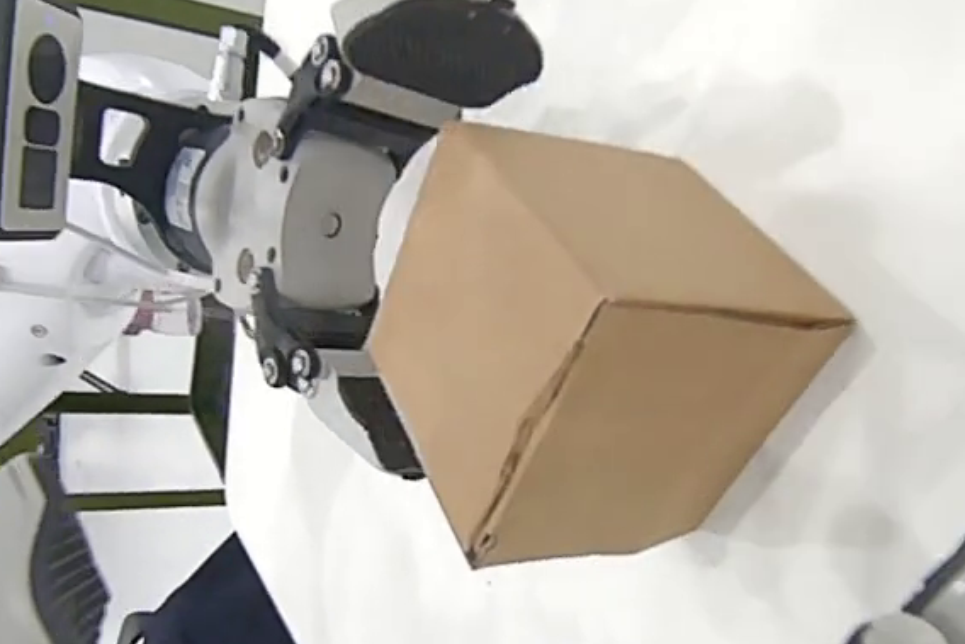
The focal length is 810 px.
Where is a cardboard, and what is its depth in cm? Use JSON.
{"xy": [590, 342], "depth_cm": 16.6}
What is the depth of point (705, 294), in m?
0.178
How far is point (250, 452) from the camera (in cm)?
62.2
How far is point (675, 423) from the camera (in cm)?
19.8
